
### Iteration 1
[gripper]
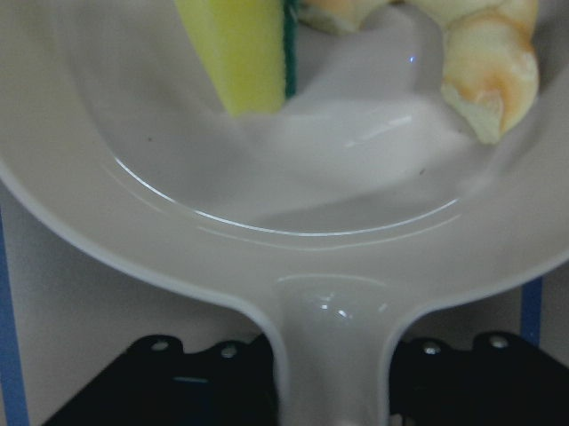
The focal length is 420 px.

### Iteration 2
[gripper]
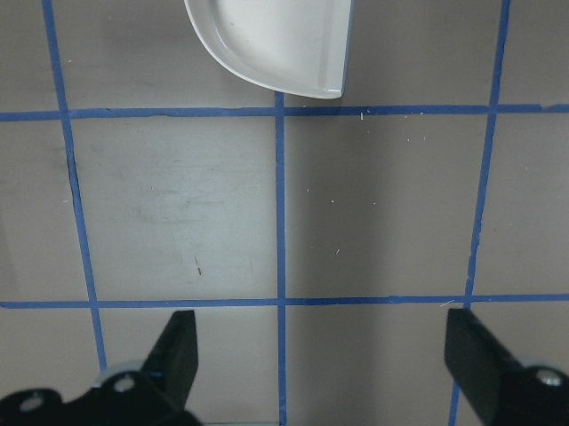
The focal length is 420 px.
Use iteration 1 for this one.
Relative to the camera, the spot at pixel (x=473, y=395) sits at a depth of nine centimetres.
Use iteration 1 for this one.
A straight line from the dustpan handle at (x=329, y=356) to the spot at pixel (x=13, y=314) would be fourteen centimetres long.
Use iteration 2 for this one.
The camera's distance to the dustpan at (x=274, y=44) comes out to forty-four centimetres.
